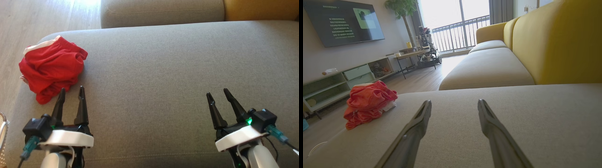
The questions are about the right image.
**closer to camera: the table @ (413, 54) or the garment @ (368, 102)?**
the garment

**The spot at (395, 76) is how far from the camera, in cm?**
289 cm

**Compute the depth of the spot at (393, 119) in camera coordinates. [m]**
0.40 m

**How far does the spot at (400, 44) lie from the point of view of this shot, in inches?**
130 in

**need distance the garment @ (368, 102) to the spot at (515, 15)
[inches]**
138 in

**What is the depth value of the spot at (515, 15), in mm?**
2707 mm

